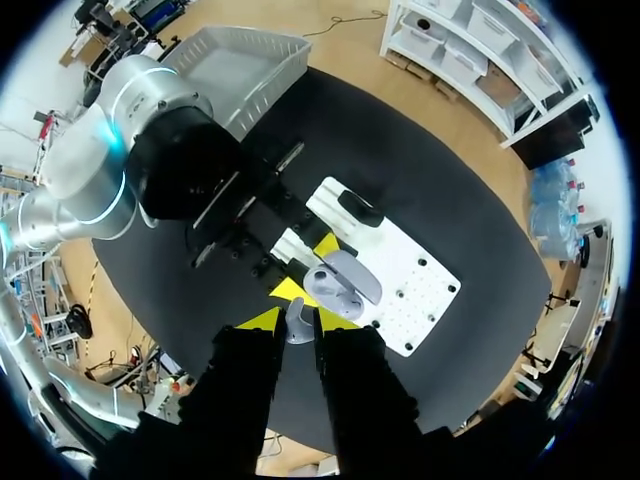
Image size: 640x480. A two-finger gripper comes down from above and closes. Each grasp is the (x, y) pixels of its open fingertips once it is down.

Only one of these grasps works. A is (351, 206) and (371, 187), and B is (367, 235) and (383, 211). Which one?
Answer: B

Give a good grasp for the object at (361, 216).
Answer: [[348, 224], [367, 198]]

